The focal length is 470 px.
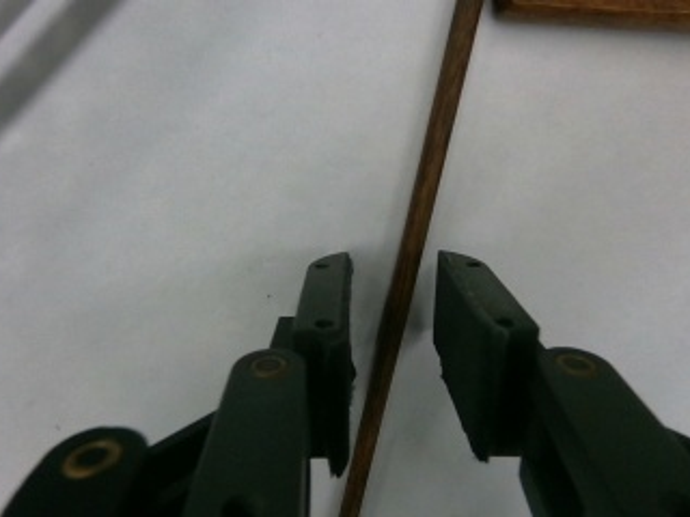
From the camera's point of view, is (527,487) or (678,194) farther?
(678,194)

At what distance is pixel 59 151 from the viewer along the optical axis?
0.337 feet

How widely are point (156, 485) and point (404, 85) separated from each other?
0.296 feet

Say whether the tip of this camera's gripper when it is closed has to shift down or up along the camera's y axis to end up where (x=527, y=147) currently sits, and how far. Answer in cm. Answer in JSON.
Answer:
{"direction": "up", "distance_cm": 3.3}

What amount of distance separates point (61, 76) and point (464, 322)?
98mm

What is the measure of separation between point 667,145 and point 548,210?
0.109 ft

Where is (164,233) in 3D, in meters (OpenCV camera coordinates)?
(-0.041, -0.006, 0.106)

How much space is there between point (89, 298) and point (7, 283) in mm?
18

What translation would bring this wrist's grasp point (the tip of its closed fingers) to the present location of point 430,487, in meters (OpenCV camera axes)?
(0.009, 0.052, 0.005)

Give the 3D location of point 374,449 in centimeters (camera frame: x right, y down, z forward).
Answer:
(0.7, 4.7, 11.5)

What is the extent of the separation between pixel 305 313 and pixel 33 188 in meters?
0.072

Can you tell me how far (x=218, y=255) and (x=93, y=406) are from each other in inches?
1.83

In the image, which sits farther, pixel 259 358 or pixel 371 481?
pixel 371 481

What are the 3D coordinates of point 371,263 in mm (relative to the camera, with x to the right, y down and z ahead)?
(6, 1, 110)

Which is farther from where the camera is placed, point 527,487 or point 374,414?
point 374,414

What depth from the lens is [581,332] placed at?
115mm

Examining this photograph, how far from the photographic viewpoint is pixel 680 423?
12.0cm

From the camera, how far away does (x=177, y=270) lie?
10.7 centimetres

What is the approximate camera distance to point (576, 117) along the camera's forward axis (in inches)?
4.26

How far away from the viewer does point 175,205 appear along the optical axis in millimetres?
105

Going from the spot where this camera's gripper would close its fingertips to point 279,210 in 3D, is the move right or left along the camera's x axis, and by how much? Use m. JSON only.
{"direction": "left", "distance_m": 0.028}

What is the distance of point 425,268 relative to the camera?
0.111m

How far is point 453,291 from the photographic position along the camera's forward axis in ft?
0.269

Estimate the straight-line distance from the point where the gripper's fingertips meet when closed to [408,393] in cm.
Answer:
2.7

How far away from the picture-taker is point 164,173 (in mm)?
104
